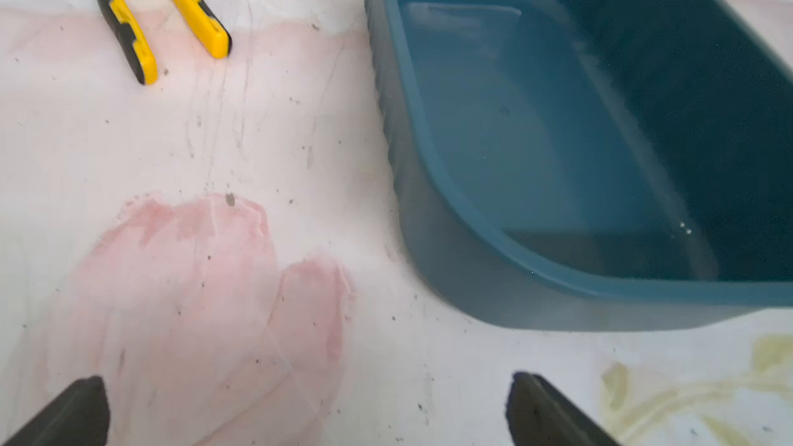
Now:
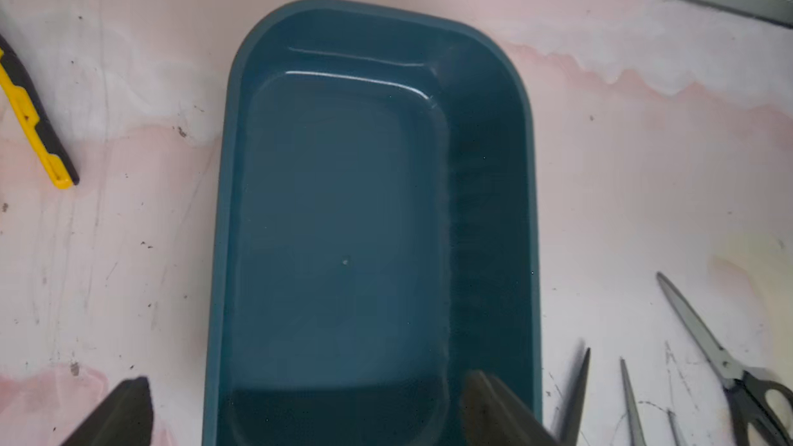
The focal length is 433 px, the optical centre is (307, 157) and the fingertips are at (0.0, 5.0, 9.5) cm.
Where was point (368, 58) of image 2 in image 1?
out of view
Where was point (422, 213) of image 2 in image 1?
[573, 80]
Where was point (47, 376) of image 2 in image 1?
[202, 205]
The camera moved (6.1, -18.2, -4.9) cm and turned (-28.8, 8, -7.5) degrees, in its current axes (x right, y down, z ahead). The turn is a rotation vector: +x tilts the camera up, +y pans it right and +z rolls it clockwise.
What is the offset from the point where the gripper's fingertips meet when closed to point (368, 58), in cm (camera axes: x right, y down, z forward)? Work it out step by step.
Same point in image 1: out of view, so can't triangulate
Depth by eye ≈ 26.5 cm
Right of the camera ≈ 3.7 cm
Down from the camera ≈ -5.7 cm
Offset = (right, down, depth) - fingertips = (3.7, -5.7, 26.5) - (0.0, 5.0, 9.5) = (3.7, -10.7, 17.0) cm
Between the fingers? no
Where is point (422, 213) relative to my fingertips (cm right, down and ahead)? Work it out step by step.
Same point in image 1: (573, 80)
Lens distortion: small
With the camera's turn undone = (573, 80) rotated by (28.8, -8, 7.5) degrees = (567, -130)
Shift in y = -130 - 213 = -343 px
Pixels from centre = -130 - 157 = -287 px
Depth = (focal length × move down - pixels from centre × move ahead) / shift = (433 × (-18.2) - (-287) × (-4.9)) / (-343) = (-7880.6 - 1406.3) / (-343) = -9286.9 / (-343) = 27.1 cm
Right of the camera ≈ 7.2 cm
Down from the camera ≈ 3.3 cm
Offset = (right, down, depth) - fingertips = (7.2, 3.3, 27.1) - (0.0, 5.0, 9.5) = (7.2, -1.7, 17.6) cm
Between the fingers? no
